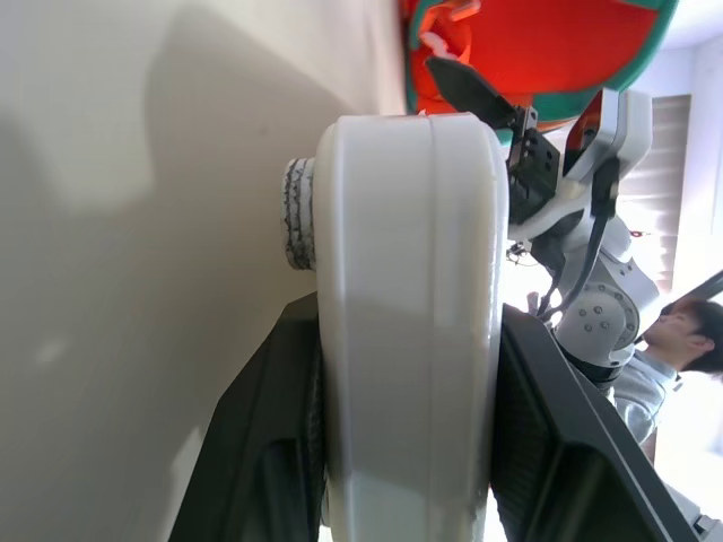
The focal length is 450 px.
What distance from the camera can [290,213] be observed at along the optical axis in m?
0.075

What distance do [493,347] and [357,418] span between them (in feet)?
0.076

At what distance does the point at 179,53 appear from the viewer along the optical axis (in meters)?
0.084

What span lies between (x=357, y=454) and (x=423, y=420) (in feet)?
0.038

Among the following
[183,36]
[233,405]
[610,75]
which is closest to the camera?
[233,405]

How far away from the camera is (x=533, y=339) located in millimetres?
70

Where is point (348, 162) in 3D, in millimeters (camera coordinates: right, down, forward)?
(-2, -16, 65)

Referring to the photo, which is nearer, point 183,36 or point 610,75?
point 183,36

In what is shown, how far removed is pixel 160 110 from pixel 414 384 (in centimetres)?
6.5

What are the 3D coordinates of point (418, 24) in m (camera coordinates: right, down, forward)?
(0.049, -0.213, 0.379)

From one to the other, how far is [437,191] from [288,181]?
27 millimetres

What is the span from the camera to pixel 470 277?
0.064 metres

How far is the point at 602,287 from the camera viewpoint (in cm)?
28.5

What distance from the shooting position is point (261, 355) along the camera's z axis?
6.8 centimetres

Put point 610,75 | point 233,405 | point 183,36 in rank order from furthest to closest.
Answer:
point 610,75
point 183,36
point 233,405

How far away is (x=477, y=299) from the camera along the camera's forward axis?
0.064 meters

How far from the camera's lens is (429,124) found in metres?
0.068

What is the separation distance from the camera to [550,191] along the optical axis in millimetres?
248

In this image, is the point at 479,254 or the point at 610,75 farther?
the point at 610,75

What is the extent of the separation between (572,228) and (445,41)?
221mm

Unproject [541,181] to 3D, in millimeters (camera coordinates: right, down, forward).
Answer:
(99, -50, 244)

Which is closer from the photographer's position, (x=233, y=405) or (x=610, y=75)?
(x=233, y=405)

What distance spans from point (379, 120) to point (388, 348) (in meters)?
0.035
